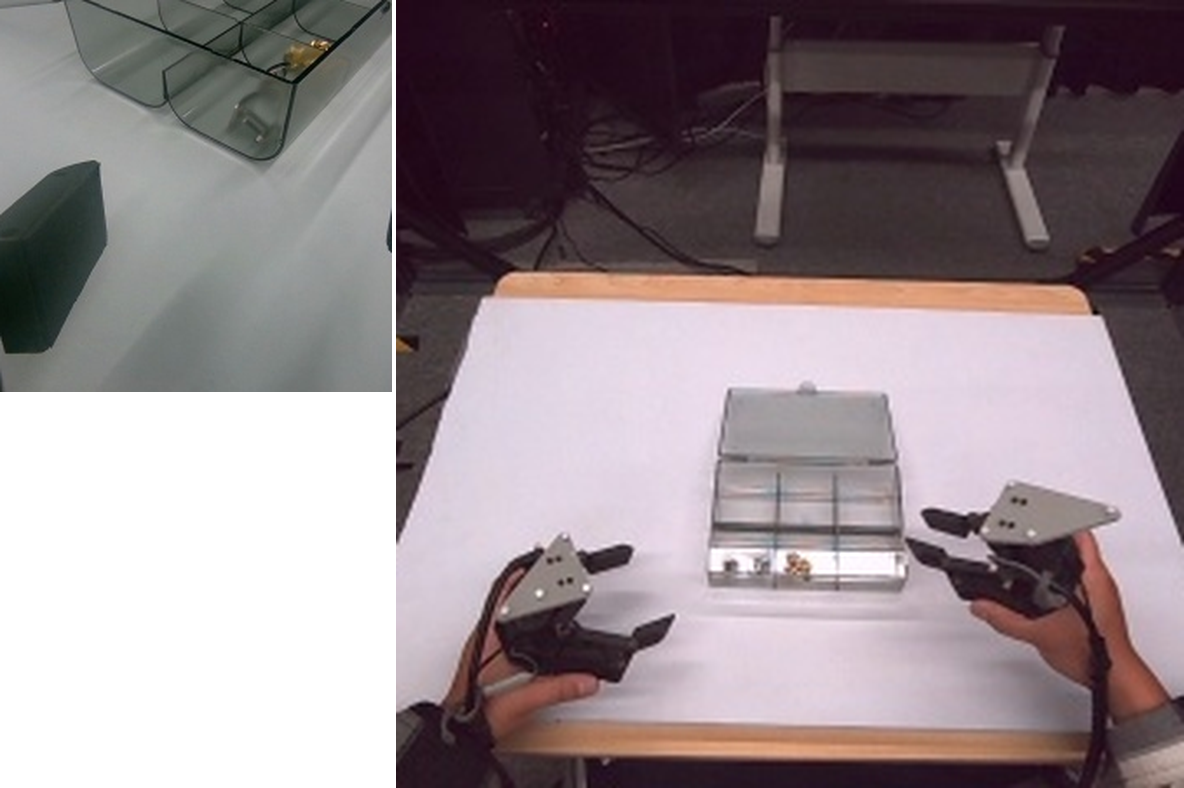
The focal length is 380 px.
* **the point at (60,148) depth estimate:** 6.8 inches
* **which nearer the point at (304,131) or the point at (227,196):** The point at (227,196)
* **far object the point at (96,103) vs the point at (225,251):** The point at (96,103)
